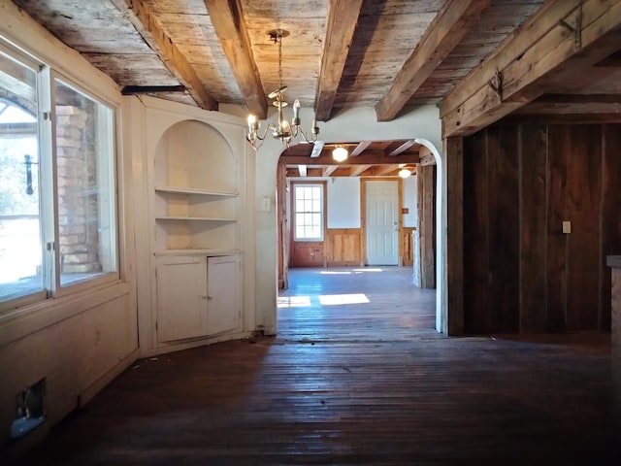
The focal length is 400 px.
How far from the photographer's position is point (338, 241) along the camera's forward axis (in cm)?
1048

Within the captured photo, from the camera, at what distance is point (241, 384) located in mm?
2924

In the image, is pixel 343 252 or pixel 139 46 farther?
pixel 343 252

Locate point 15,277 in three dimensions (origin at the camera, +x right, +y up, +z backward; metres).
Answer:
(-1.59, -0.24, -2.16)

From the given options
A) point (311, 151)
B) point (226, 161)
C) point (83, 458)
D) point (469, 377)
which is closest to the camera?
point (83, 458)

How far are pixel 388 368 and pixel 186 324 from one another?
1859 mm

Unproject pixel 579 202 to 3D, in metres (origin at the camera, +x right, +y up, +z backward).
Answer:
(2.78, 0.32, -4.15)

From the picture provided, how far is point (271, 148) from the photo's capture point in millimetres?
4121

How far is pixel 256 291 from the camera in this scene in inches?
164

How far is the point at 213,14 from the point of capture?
213cm

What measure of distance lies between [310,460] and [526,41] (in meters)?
2.72

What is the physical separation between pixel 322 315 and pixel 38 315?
3376mm

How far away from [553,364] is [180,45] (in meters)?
3.74

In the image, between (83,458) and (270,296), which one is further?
(270,296)

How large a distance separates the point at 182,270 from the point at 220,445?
186 centimetres

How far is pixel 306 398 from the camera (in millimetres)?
2697

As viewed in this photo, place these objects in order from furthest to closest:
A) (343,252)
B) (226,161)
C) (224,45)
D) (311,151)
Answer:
(343,252), (311,151), (226,161), (224,45)

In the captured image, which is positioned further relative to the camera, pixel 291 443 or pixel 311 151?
pixel 311 151

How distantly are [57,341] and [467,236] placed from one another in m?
3.65

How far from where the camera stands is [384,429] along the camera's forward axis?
229 cm

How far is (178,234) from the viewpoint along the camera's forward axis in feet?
13.2

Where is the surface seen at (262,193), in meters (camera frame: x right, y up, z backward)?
(-0.49, 0.40, -4.13)

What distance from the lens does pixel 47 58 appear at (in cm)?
232
